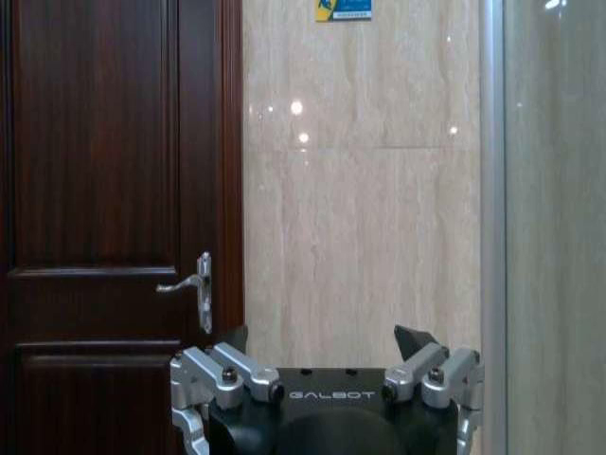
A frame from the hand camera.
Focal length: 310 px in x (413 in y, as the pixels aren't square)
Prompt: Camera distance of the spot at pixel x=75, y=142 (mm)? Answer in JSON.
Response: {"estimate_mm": 769}

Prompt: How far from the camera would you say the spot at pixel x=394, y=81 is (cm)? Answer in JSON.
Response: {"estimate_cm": 65.1}

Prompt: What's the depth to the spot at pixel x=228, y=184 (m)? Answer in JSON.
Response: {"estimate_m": 0.642}

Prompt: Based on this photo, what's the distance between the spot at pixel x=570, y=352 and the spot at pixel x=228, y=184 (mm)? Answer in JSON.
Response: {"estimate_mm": 757}

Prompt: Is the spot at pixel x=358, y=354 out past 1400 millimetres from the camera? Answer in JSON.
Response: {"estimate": false}

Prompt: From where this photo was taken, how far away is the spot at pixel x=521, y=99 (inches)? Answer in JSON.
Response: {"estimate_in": 24.5}

